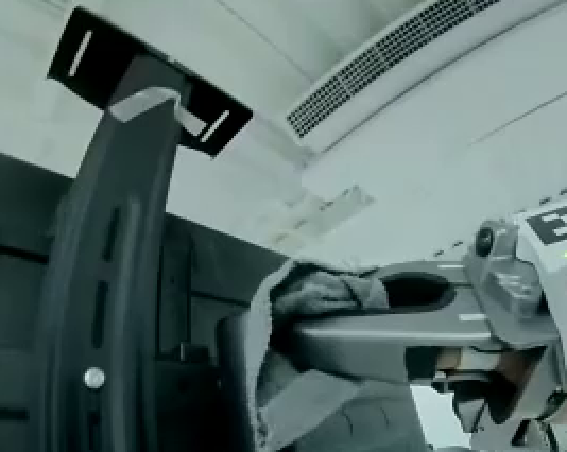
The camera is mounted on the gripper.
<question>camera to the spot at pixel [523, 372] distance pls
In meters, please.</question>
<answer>0.105 m.</answer>
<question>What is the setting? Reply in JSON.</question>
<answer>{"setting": "indoors, looking up toward a pale ceiling"}</answer>
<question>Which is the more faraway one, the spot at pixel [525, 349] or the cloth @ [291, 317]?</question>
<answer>The cloth @ [291, 317].</answer>
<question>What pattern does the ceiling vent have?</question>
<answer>A fine grid</answer>
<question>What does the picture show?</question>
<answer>A robot gripper holds a crumpled cloth beside a tall dark metal post, with a pale ceiling and a vent above.</answer>
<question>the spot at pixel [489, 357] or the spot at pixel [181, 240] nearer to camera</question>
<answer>The spot at pixel [489, 357].</answer>
